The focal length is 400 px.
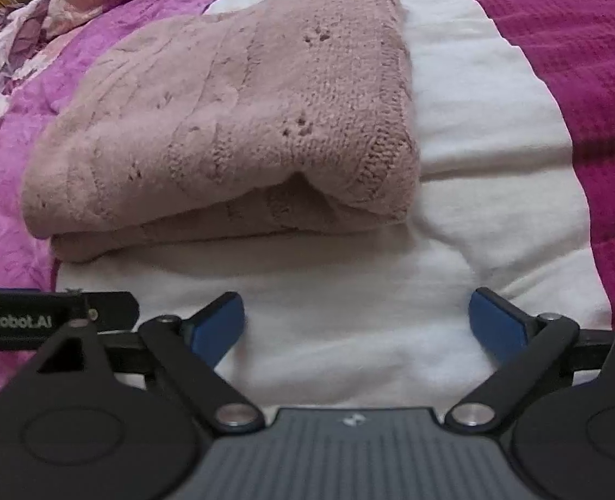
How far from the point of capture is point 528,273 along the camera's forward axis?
140 millimetres

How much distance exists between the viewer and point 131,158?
16.0 centimetres

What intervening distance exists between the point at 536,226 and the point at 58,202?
222 mm

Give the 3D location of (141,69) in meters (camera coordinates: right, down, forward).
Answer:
(-0.104, -0.105, 0.215)

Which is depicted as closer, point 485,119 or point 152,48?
point 485,119

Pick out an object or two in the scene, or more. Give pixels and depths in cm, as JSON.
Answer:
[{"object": "ribbed grey housing", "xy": [350, 491], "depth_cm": 4.5}]

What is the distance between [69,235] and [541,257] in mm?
234

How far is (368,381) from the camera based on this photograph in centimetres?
14.3

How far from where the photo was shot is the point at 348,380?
145mm

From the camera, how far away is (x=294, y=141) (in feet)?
0.403

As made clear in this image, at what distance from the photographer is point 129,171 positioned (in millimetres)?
160

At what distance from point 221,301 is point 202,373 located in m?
0.056

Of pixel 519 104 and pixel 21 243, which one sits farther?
pixel 21 243

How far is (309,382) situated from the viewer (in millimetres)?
148

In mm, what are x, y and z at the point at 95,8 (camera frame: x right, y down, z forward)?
(-492, -508, 692)

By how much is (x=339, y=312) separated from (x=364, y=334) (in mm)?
13

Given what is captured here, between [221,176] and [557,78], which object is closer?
[221,176]

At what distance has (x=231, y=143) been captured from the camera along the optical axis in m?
0.132
